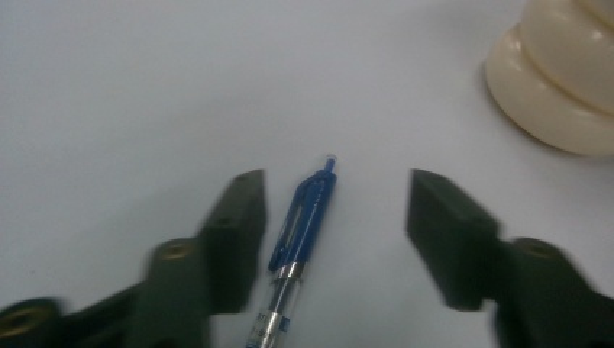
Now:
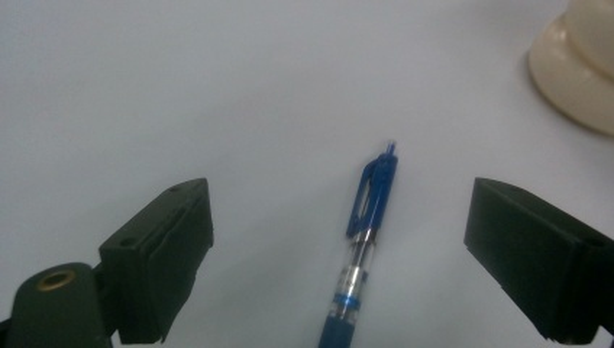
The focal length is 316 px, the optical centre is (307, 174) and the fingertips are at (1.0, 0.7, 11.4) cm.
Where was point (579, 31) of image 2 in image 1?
[533, 42]
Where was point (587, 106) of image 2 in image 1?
[543, 121]
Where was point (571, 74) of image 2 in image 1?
[526, 87]
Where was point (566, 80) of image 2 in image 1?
[522, 93]
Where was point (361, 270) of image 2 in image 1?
[279, 316]
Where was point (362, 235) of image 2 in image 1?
[286, 270]
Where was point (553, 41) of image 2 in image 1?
[509, 52]
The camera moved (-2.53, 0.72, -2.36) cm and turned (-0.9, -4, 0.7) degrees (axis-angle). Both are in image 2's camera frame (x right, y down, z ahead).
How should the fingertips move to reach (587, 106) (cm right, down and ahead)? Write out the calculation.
Same point in image 1: (543, 121)
Lens distortion: small
Corrected for the turn = (543, 121) rotated by (0.9, 4, -0.7) degrees = (579, 109)
Disparity in x = 579 - 587 = -8 px, too small to triangulate
Depth by eye: about 18.8 cm
Right of the camera: about 16.9 cm
Down from the camera: about -4.1 cm
From the fingertips = (right, down, depth) - fingertips = (16.9, -4.1, 18.8) - (1.0, 0.7, 11.4) = (15.9, -4.8, 7.4) cm
Is that point where the fingertips would close? no
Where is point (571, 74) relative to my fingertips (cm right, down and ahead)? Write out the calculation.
Same point in image 1: (526, 87)
Lens distortion: small
Corrected for the turn = (526, 87) rotated by (0.9, 4, -0.7) degrees = (560, 74)
Disparity in x = 560 - 571 = -11 px
Pixels from centre = 560 - 307 = 253 px
Depth = (focal length * move right - pixels from centre * move ahead) / disparity = (316 * (-2.53) - 253 * (-2.36)) / (-11) = (-799.48 - (-597.08)) / (-11) = -202.4 / (-11) = 18.4 cm
Right of the camera: about 15.6 cm
Down from the camera: about -5.9 cm
From the fingertips = (right, down, depth) - fingertips = (15.6, -5.9, 18.4) - (1.0, 0.7, 11.4) = (14.6, -6.6, 7.0) cm
Is that point where the fingertips would close? no
